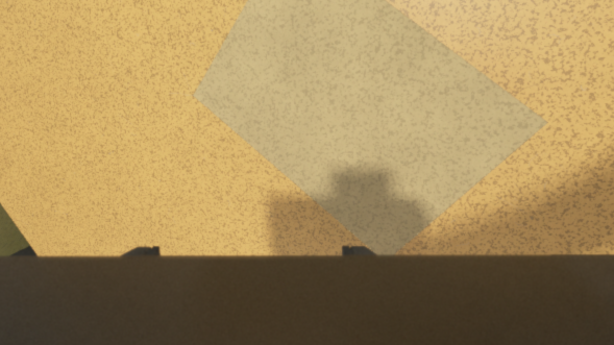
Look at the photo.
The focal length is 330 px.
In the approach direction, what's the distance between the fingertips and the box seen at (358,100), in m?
0.176 m.
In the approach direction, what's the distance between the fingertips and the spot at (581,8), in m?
0.157 m.
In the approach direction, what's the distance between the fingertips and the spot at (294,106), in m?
0.195 m.
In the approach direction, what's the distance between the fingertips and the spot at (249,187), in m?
0.263 m.
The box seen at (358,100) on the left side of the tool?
No.
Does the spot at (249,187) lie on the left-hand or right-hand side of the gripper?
Left.
